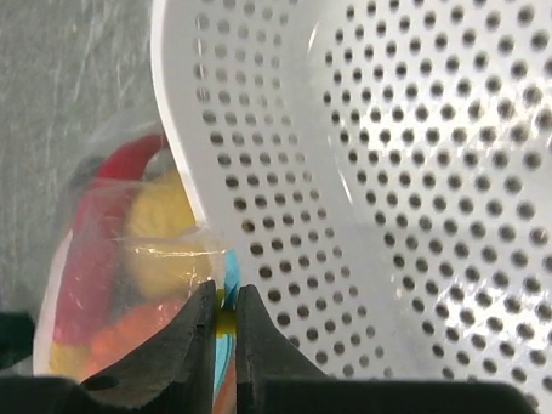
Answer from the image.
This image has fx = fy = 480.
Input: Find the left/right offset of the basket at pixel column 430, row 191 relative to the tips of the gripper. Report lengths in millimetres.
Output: The sideways correction needed to align the end effector with the basket at pixel column 430, row 191 is 93 millimetres right.
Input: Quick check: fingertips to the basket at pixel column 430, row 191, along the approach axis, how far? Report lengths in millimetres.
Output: The gripper's remaining advance to be level with the basket at pixel column 430, row 191 is 81 millimetres.
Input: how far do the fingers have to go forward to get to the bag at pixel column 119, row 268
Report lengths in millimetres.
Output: The approach-axis offset between the TCP and the bag at pixel column 119, row 268 is 52 millimetres.
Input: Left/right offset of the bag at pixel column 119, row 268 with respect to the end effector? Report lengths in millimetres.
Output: The left/right displacement of the bag at pixel column 119, row 268 relative to the tool tip is 55 millimetres left.
